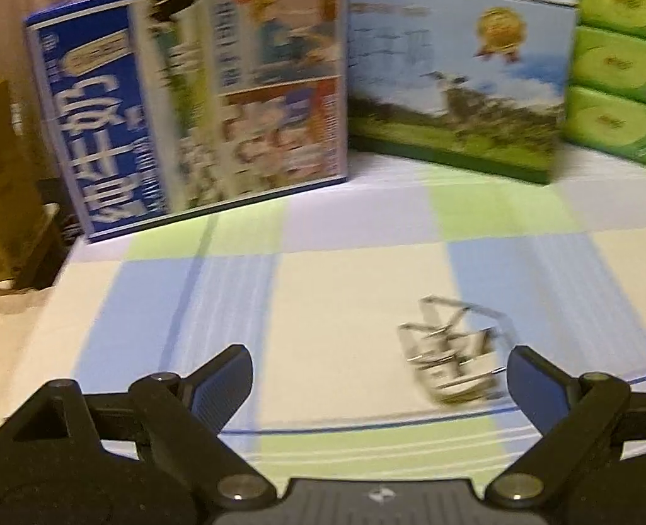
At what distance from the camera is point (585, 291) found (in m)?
0.341

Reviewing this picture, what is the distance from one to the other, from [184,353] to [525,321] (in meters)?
0.251

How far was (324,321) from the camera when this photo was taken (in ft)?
1.128

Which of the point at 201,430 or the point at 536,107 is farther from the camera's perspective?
the point at 536,107

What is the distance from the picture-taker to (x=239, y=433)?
0.275 metres

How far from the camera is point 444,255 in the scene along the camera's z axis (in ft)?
1.281

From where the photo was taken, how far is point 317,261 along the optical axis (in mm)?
395

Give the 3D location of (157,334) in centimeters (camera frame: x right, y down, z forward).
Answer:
(-12.7, 5.5, 34.1)

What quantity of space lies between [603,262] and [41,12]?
522mm

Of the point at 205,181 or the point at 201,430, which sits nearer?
the point at 201,430

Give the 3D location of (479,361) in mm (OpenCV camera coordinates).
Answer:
(96, 63, 277)

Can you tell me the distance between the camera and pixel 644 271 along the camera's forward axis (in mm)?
351

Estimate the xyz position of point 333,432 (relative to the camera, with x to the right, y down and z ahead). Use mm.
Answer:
(5, 103, 272)

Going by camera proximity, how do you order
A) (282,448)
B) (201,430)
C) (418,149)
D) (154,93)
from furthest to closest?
(418,149), (154,93), (282,448), (201,430)

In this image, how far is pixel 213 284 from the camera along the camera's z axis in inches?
15.00

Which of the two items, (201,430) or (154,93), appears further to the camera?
(154,93)

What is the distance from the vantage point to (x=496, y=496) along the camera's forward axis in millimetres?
58

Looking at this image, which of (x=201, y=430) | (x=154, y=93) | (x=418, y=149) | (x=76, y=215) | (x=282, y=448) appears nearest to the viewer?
(x=201, y=430)

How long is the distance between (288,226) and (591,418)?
376 mm

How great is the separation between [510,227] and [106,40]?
39.2cm

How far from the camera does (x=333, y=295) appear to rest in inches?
14.31

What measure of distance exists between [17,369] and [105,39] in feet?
0.882

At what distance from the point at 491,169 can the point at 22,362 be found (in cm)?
49.2
